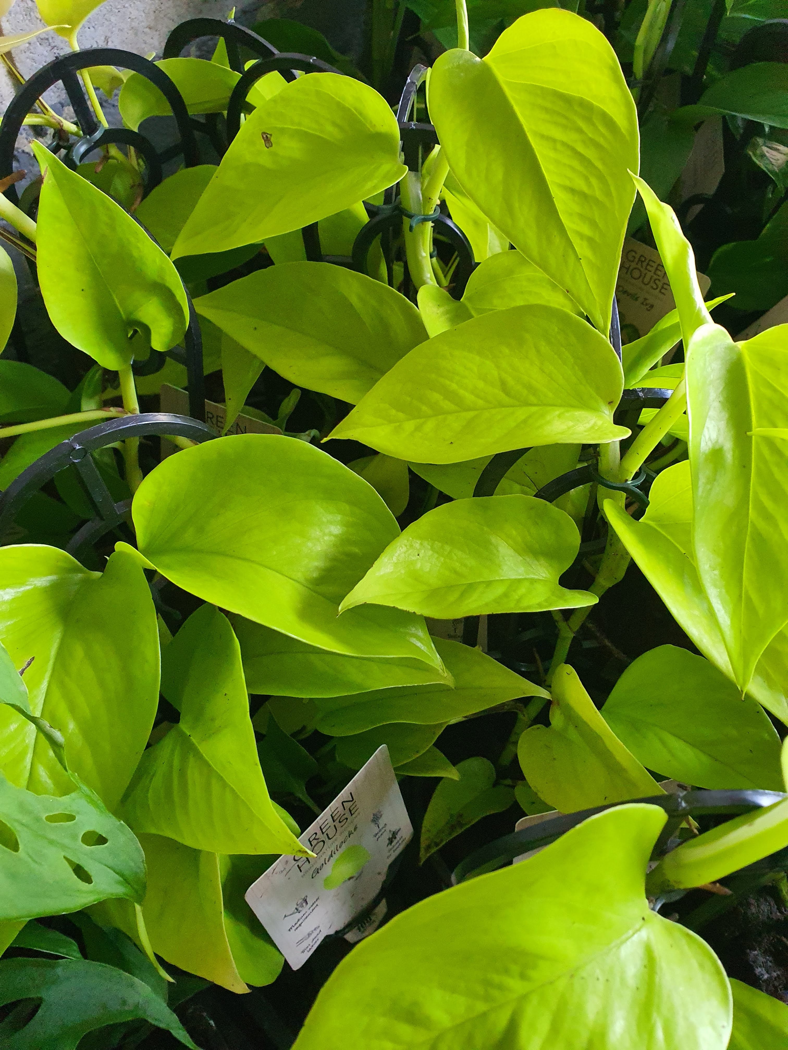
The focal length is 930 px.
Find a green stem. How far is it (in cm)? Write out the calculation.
Position in the image: (130, 441)
Opposite edges: (127, 364), (134, 493)
Span in pixels = sqrt((134 - 127)**2 + (493 - 364)**2) = 129 px
Real span ~ 6.7 cm
Depth = focal length * real span / span in pixels = 930 * 6.7 / 129 = 48.3 cm
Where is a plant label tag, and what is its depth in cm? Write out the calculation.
Position in the image: (334, 864)
Opposite edges: (275, 944), (395, 778)
Span in pixels = sqrt((395 - 275)**2 + (944 - 778)**2) = 205 px
Real span ~ 10.1 cm
Depth = focal length * real span / span in pixels = 930 * 10.1 / 205 = 45.8 cm
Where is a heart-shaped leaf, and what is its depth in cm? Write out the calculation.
Position in the image: (540, 162)
Opposite edges: (505, 29), (606, 329)
Span in pixels = sqrt((606 - 505)**2 + (329 - 29)**2) = 317 px
Real span ~ 12.7 cm
Depth = focal length * real span / span in pixels = 930 * 12.7 / 317 = 37.3 cm
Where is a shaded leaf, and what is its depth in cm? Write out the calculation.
Position in the image: (461, 803)
Opposite edges: (419, 851), (494, 772)
Span in pixels = sqrt((494 - 419)**2 + (851 - 772)**2) = 109 px
Real span ~ 6.3 cm
Depth = focal length * real span / span in pixels = 930 * 6.3 / 109 = 53.8 cm
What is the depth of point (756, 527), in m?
0.332
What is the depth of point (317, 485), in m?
0.417
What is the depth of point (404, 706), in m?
0.467
